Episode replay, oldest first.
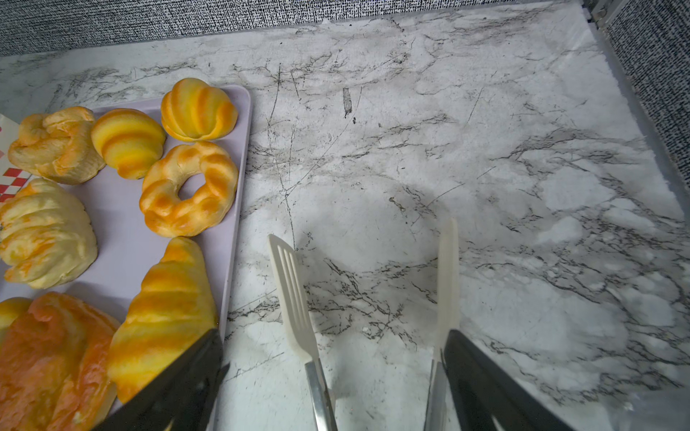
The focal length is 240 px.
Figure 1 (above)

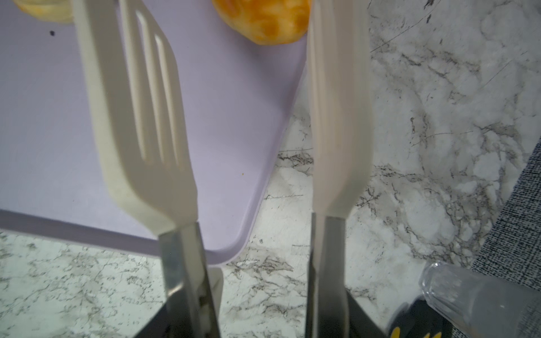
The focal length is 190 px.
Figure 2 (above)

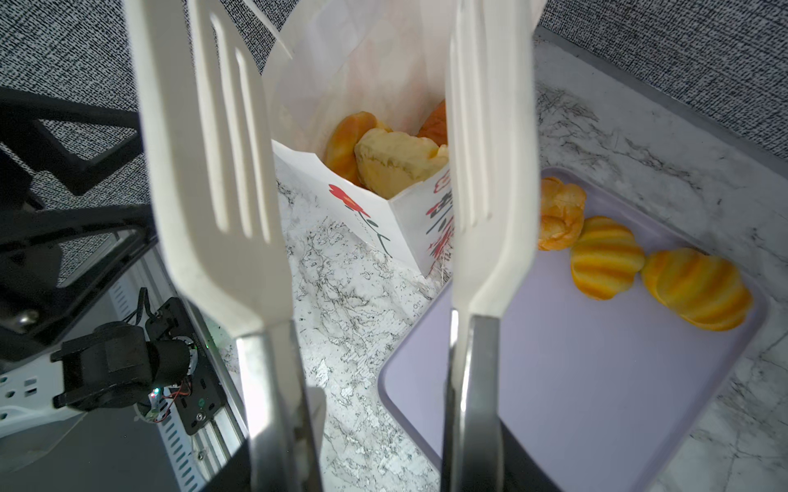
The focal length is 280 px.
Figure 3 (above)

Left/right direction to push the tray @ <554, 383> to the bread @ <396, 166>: left.
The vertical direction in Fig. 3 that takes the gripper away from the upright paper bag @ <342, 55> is down.
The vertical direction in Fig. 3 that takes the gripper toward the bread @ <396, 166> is up.
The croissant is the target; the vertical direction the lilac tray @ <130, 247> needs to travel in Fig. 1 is down.
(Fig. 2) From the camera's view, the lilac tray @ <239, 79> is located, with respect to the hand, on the left.
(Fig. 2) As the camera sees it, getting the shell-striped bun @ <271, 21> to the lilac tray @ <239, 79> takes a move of 0.029 meters to the left, 0.034 meters down and 0.022 meters forward.
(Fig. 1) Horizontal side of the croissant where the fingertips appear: right
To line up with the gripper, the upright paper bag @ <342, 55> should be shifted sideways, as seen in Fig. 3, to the right.
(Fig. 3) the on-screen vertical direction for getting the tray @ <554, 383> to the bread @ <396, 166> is up
